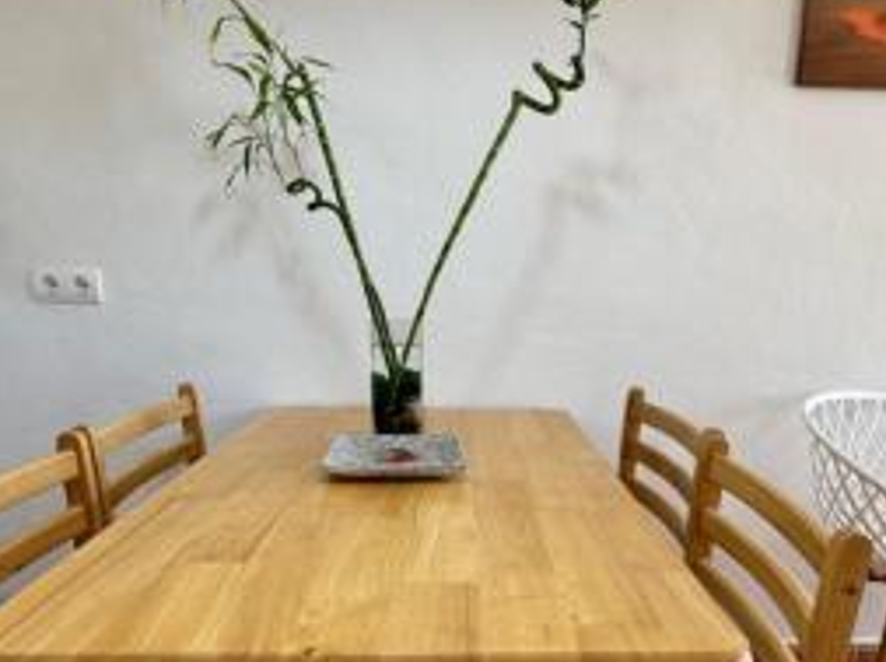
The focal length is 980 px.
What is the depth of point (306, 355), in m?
2.032
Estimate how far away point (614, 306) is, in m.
2.039
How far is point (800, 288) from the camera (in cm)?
204.8
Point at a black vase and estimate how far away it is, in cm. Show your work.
Location: (397, 380)
Edges: (397, 320), (397, 432)
Size in pixels = 432 - 320 = 112 px
Real size ≈ 17.8 cm
Depth = focal length × real size / size in pixels = 980 × 17.8 / 112 = 155.8 cm
